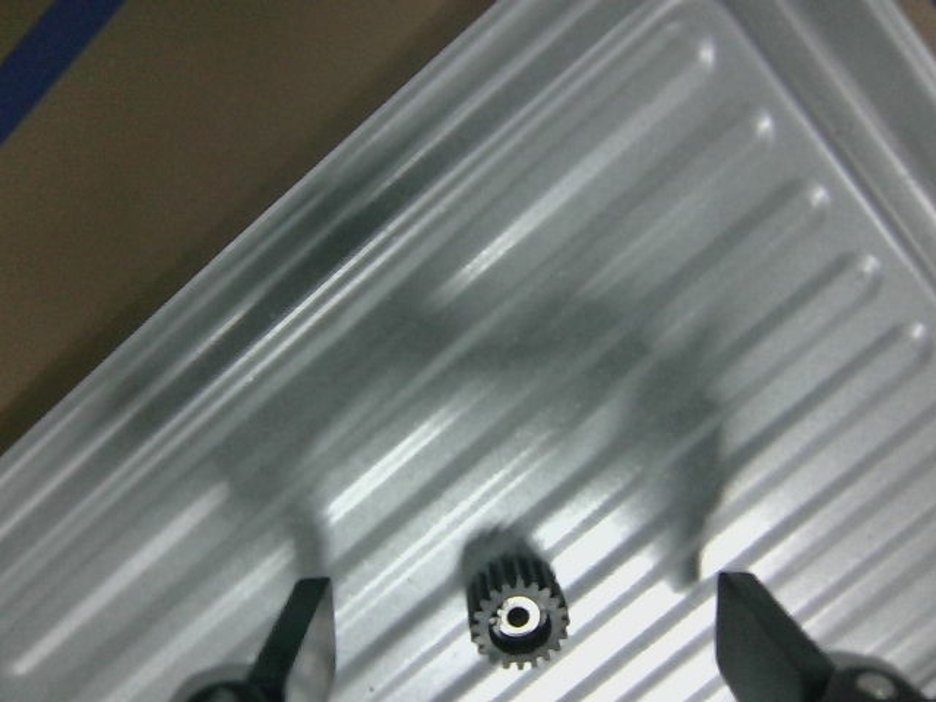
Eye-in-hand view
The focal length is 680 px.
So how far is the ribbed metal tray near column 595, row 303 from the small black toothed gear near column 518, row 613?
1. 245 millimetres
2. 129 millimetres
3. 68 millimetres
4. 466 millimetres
3
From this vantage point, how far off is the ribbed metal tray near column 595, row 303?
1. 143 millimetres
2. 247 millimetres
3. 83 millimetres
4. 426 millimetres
1
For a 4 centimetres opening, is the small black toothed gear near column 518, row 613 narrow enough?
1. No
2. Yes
2
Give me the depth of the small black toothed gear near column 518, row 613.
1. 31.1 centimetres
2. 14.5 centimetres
2
